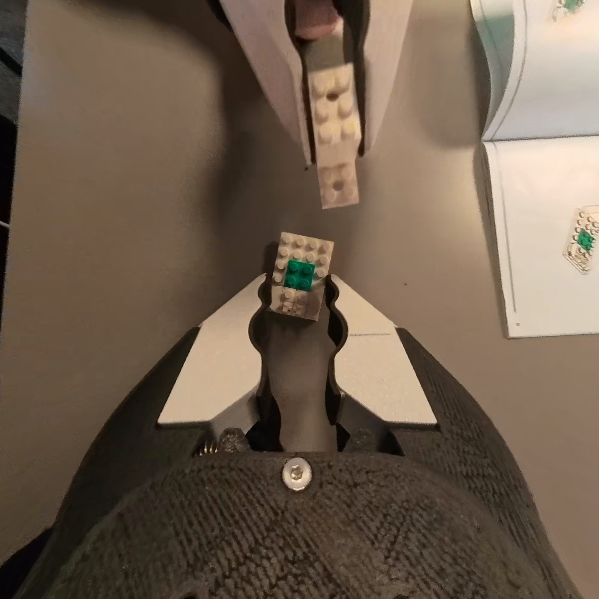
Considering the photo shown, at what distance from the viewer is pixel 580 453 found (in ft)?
0.483

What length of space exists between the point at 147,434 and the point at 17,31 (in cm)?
189.2

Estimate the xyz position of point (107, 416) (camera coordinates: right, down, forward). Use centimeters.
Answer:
(-11.2, 6.8, 14.7)

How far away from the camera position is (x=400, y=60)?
17.2cm

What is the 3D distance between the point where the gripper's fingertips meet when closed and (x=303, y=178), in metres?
0.066

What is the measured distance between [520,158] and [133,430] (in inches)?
9.57

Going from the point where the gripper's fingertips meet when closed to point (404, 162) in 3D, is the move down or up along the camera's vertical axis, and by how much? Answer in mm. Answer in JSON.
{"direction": "up", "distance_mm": 76}

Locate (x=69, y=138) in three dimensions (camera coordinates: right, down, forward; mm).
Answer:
(-150, -105, 163)

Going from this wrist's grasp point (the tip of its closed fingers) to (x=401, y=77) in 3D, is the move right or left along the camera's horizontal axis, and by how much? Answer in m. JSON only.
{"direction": "right", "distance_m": 0.069}

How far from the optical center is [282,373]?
0.495ft

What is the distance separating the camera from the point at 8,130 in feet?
0.640

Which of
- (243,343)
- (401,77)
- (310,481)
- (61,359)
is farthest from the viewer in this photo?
(401,77)

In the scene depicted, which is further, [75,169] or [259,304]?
[75,169]

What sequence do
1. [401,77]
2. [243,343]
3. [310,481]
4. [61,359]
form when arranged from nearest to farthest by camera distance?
[310,481] < [243,343] < [61,359] < [401,77]

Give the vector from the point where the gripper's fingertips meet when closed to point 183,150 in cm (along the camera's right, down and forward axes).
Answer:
(-7.5, -8.4, 1.1)

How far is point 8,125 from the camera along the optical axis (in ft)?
0.652

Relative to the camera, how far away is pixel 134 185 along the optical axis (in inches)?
6.34

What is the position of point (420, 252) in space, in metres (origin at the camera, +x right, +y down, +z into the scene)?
(0.076, -0.030, 0.159)

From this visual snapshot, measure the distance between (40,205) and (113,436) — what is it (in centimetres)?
18.0

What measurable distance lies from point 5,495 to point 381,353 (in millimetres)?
222

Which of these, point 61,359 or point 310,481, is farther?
point 61,359

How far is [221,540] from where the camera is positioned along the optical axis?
42 mm

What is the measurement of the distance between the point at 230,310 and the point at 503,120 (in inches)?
7.85

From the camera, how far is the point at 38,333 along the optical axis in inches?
5.94

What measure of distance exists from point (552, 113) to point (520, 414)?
184 mm

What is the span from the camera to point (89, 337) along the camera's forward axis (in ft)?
0.496

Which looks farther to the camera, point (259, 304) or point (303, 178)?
point (303, 178)
